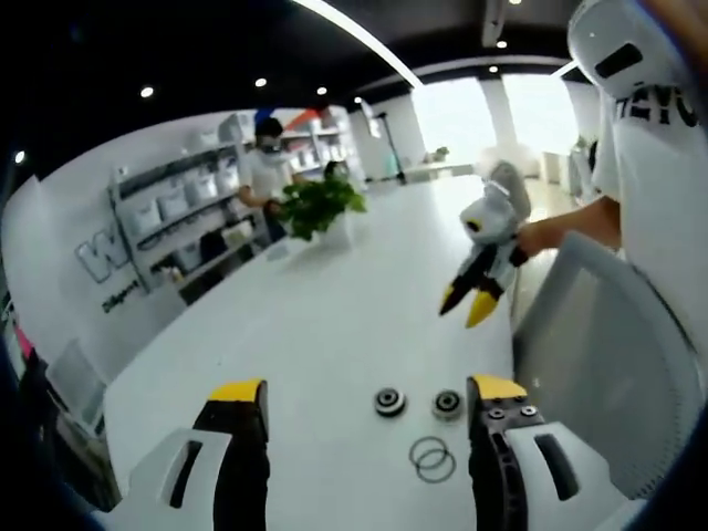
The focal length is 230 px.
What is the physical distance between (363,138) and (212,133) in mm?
3585

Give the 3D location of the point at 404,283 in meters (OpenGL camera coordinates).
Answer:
(0.102, -0.030, -0.560)

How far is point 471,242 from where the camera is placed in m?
0.640

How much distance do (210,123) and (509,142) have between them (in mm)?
5323

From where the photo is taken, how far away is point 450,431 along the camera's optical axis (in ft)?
0.730

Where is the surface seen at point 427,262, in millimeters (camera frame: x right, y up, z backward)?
(176, 23, -615)

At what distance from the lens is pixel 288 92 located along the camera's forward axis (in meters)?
3.044

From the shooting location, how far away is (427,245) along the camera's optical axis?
0.713m

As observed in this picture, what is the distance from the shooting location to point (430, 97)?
12.855ft

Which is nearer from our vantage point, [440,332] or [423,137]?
[440,332]

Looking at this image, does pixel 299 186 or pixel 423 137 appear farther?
pixel 423 137

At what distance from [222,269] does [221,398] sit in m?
2.781

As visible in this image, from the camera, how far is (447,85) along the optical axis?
3616mm

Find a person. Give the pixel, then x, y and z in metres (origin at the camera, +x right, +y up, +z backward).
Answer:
(269, 167), at (-0.675, 0.758, -1.512)

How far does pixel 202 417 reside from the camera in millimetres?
61

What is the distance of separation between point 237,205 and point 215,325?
249.1 cm

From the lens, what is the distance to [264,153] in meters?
1.484

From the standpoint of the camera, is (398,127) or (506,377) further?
(398,127)
